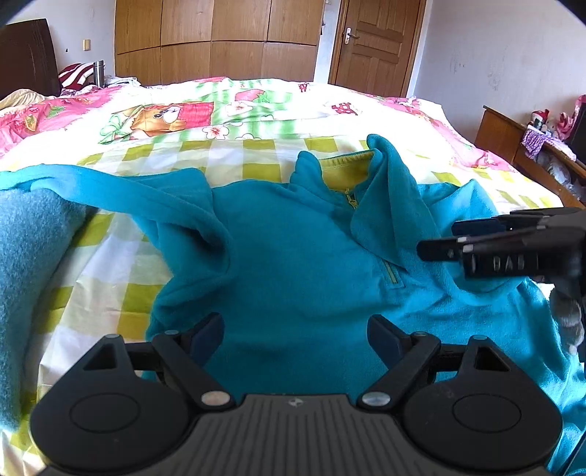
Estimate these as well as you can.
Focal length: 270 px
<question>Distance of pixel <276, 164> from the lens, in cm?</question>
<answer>The camera is 40.7 cm from pixel <276, 164>.</answer>
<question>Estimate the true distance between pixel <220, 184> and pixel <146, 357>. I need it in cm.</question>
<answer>~30.8 cm</answer>
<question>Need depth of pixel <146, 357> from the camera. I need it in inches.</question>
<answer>Close to 3.2 in.</answer>
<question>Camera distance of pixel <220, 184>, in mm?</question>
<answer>About 356 mm from the camera.</answer>
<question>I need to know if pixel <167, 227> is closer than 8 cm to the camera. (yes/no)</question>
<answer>no</answer>
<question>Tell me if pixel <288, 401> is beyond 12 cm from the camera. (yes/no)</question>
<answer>no</answer>
